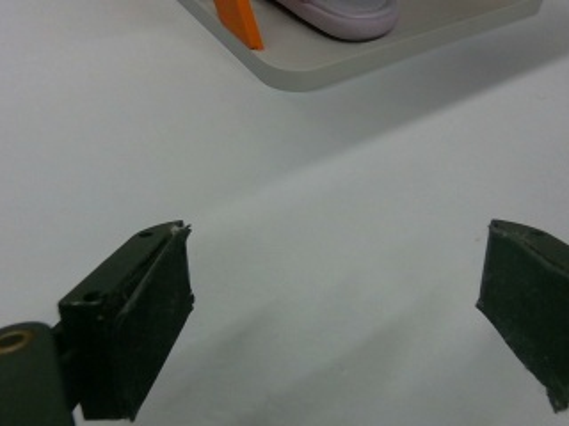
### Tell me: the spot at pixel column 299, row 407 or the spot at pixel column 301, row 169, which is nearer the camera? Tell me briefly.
I'd say the spot at pixel column 299, row 407.

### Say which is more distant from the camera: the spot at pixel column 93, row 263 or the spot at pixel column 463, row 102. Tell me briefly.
The more distant is the spot at pixel column 463, row 102.

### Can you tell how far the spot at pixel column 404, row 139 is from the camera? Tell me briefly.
Maybe 0.183m.

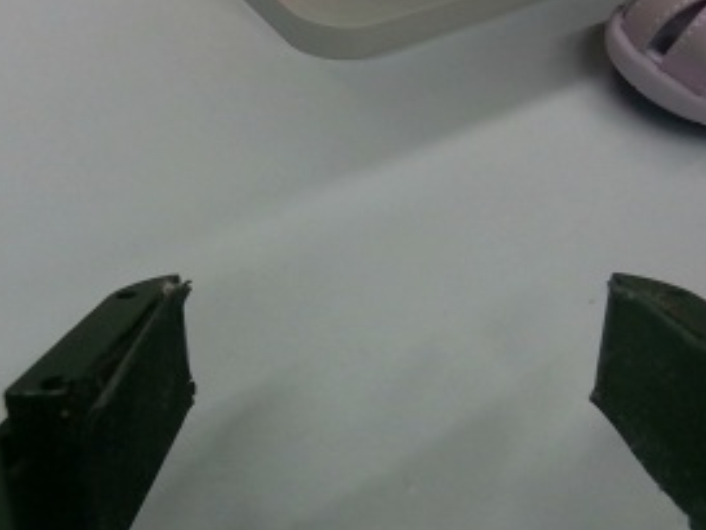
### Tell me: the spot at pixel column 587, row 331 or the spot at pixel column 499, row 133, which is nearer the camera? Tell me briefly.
I'd say the spot at pixel column 587, row 331.

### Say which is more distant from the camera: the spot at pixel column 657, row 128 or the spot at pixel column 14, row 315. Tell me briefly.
The more distant is the spot at pixel column 657, row 128.

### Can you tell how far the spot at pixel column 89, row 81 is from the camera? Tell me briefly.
Maybe 0.179m.

